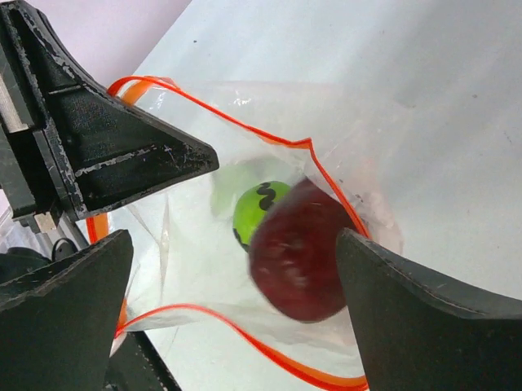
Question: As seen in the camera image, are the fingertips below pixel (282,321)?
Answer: no

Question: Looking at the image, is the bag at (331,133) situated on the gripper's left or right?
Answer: right

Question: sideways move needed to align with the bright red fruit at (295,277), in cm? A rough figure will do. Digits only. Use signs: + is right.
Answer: 4

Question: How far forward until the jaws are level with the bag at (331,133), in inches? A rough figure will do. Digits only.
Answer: 10

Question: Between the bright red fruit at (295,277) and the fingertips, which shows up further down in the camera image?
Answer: the bright red fruit at (295,277)

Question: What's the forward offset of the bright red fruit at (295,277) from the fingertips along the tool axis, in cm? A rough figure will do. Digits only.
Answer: 2

